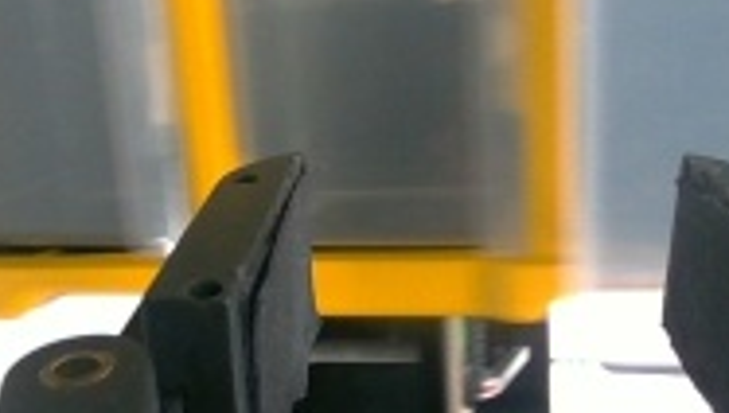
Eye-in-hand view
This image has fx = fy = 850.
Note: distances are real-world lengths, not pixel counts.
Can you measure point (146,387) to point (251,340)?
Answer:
approx. 1.5 cm
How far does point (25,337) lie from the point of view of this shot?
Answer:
approx. 34.9 cm
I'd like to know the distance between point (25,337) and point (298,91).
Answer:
approx. 18.2 cm
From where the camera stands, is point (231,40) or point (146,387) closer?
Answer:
point (146,387)
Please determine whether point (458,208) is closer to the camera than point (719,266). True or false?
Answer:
false
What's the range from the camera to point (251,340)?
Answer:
approx. 8.3 cm
